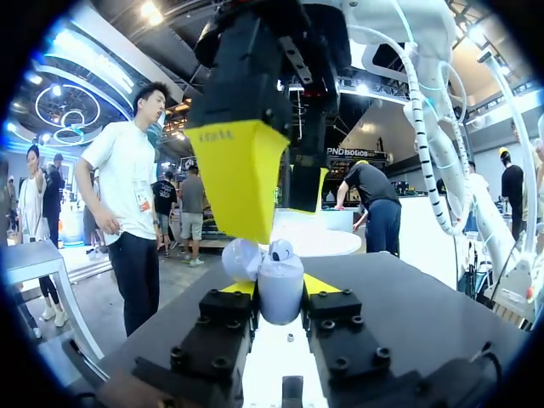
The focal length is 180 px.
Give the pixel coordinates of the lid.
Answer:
[240, 258]

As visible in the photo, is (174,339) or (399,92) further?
(399,92)

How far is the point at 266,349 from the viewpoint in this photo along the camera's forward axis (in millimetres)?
192

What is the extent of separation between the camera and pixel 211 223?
283.8 cm

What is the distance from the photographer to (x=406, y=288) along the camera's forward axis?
0.326 metres

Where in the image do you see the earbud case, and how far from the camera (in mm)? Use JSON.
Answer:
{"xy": [280, 289], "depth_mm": 86}

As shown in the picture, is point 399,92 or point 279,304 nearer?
point 279,304

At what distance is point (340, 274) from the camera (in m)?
0.481

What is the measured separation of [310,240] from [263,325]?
0.787 m

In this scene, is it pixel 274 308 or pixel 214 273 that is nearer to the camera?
pixel 274 308

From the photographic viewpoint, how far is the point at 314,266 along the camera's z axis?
1.849 ft

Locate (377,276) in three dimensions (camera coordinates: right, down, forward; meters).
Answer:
(0.279, 0.196, 0.429)

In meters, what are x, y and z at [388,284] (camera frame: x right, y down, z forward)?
(0.282, 0.198, 0.371)

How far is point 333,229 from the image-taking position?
4.640 feet

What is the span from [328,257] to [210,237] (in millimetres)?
2585

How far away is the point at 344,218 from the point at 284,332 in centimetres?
133.3

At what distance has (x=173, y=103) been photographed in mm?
2836

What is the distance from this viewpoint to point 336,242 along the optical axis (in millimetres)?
956

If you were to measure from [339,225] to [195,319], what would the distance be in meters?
1.344
